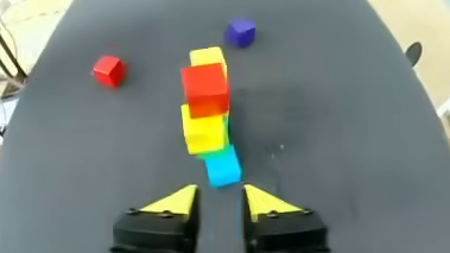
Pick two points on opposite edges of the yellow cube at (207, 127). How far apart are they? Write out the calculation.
True size: about 3.2 cm
Edge pixels: (183, 130), (225, 125)
Size in pixels = sqrt((225 - 183)^2 + (130 - 125)^2) = 42 px
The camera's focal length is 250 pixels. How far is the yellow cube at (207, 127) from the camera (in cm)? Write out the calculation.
Depth = focal length * true size / size in pixels = 250 * 3.2 / 42 = 19.0 cm
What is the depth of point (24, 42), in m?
1.587
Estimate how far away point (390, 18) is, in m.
1.896
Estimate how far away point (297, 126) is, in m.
0.294
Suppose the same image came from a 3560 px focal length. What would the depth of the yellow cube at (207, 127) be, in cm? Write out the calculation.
Depth = focal length * true size / size in pixels = 3560 * 3.2 / 42 = 271.2 cm
